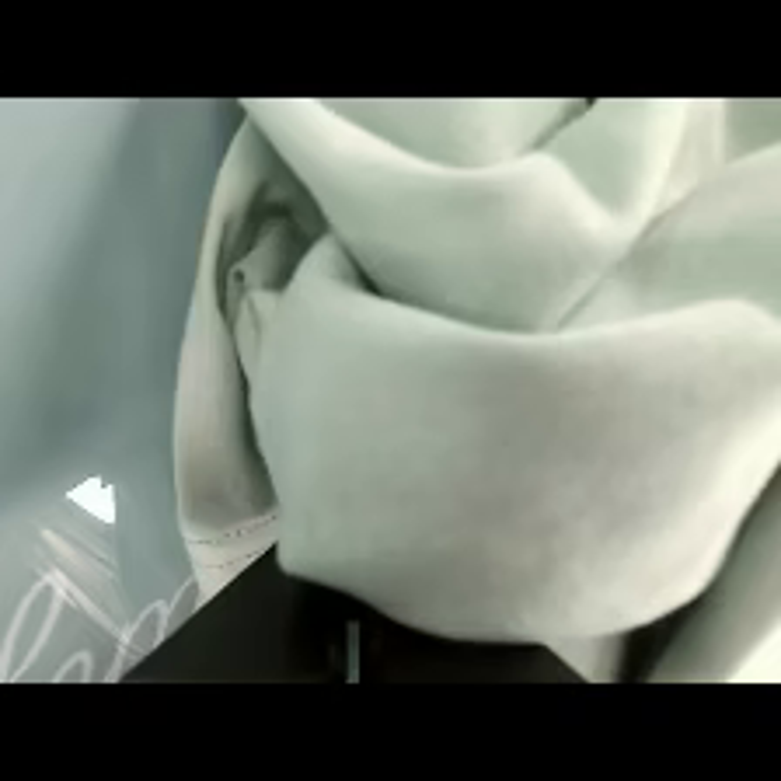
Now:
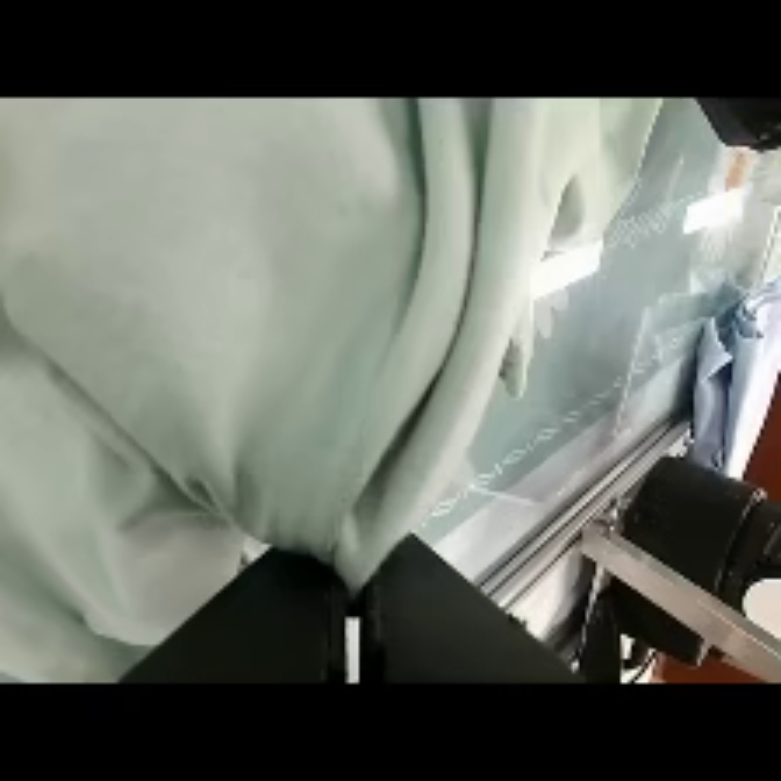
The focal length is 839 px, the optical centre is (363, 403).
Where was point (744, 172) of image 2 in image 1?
out of view
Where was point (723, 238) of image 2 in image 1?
out of view
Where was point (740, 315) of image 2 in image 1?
out of view
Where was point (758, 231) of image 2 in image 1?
out of view
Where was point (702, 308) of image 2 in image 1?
out of view
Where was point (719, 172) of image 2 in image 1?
out of view
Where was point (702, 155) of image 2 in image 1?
out of view
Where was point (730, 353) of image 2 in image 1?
out of view
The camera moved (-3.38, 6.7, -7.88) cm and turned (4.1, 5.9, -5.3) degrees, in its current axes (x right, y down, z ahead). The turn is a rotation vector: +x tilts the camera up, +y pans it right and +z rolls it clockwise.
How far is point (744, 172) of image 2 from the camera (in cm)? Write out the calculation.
Match in image 1: out of view, so can't triangulate
Depth by eye: about 63.5 cm
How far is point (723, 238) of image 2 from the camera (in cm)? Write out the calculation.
Match in image 1: out of view, so can't triangulate
Depth by eye: about 64.6 cm
